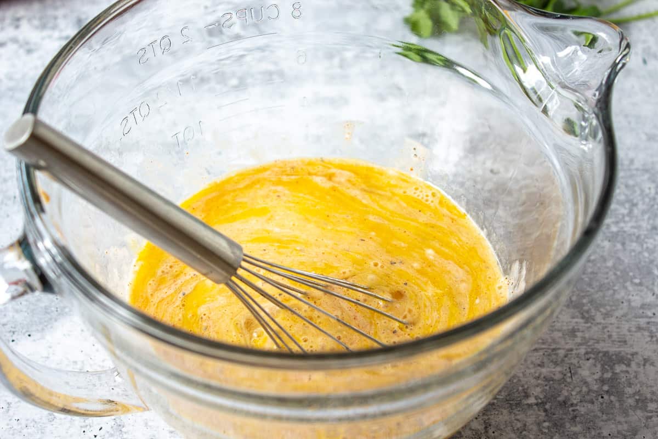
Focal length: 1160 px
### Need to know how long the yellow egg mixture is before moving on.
roughly 169 millimetres

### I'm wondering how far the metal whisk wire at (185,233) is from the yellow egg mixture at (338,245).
roughly 149 millimetres

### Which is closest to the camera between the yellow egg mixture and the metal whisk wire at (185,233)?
the metal whisk wire

